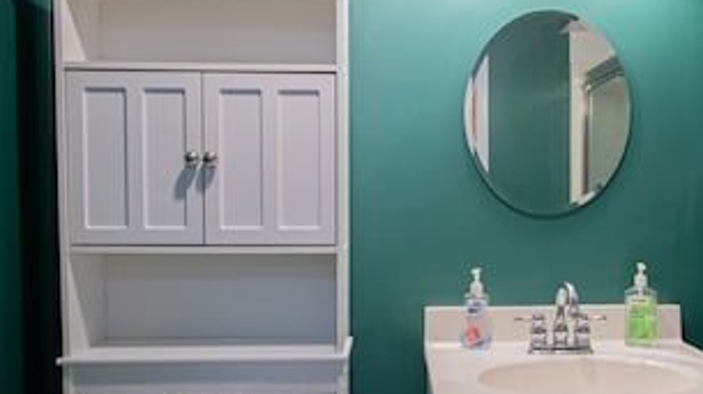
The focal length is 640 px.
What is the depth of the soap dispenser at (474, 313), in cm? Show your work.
Endpoints: (476, 266), (476, 349)
True span ≈ 20.8 cm
Span in pixels = 349 − 266 = 83 px
Distance = focal length × true span / span in pixels = 640 × 20.8 / 83 = 160.4 cm
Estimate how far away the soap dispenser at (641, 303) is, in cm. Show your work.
Endpoints: (640, 262), (641, 344)
True span ≈ 21.0 cm
Span in pixels = √((641 − 640)² + (344 − 262)²) = 82 px
Distance = focal length × true span / span in pixels = 640 × 21.0 / 82 = 163.9 cm
